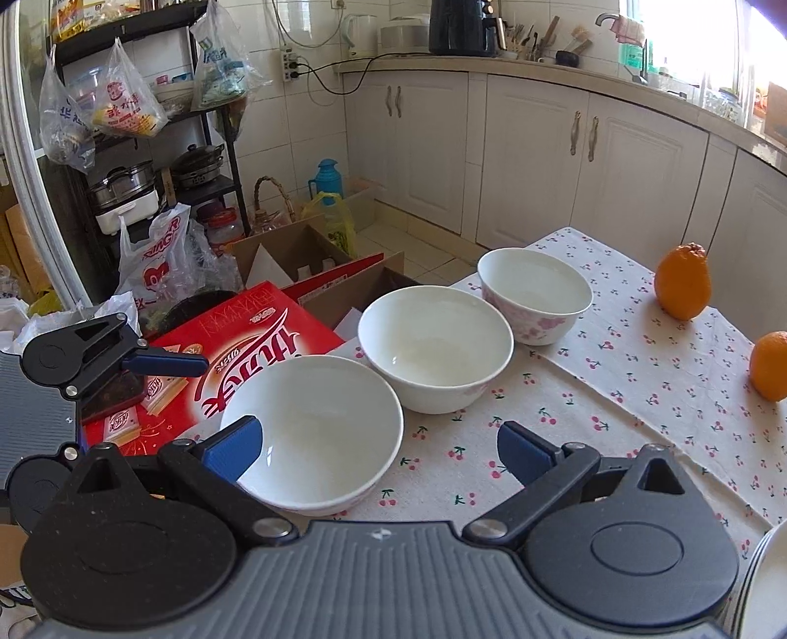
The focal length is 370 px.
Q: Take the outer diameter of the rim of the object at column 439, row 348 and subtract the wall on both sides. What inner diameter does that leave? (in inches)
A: 4.1 inches.
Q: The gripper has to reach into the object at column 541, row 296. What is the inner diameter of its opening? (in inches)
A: 4.1 inches.
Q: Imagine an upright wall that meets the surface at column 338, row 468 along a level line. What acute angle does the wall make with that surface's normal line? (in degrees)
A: 22°.
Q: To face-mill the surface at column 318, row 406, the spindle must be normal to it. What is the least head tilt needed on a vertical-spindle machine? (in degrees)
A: 54°.
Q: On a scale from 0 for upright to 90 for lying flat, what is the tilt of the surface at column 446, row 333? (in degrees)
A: 23°.
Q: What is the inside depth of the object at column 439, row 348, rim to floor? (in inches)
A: 2.0 inches.
